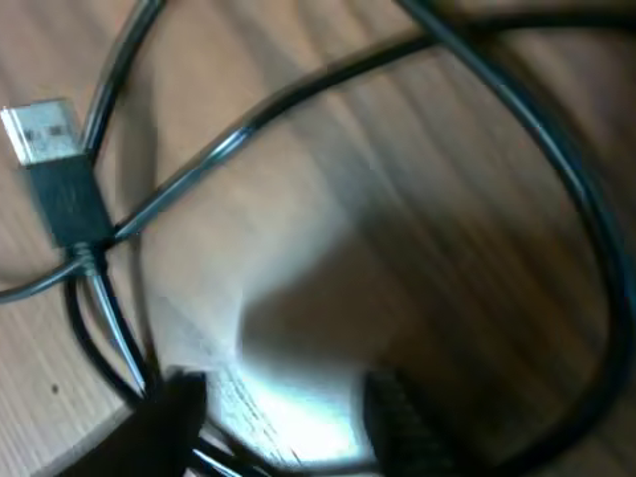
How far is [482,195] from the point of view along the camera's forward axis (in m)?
0.09

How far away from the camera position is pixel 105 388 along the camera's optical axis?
0.420ft

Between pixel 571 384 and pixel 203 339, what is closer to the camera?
pixel 571 384

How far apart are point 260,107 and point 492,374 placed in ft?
0.25

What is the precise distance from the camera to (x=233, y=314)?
109 millimetres

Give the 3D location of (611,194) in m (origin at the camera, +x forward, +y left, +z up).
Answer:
(0.081, -0.053, 0.008)

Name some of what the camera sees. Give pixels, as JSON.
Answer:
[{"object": "silver-tipped USB plug", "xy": [47, 146]}]

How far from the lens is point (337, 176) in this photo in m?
0.10

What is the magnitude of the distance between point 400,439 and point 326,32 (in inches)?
3.21

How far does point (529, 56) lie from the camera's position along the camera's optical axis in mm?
82

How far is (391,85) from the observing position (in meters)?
0.09

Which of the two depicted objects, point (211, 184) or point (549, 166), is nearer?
point (549, 166)

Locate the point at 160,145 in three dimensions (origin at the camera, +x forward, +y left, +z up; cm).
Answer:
(11.1, 4.1, 2.5)

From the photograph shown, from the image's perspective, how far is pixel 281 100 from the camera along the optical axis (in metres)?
0.10

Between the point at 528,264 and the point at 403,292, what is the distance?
25mm

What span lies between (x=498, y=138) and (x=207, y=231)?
7.0cm

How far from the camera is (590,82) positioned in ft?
0.26
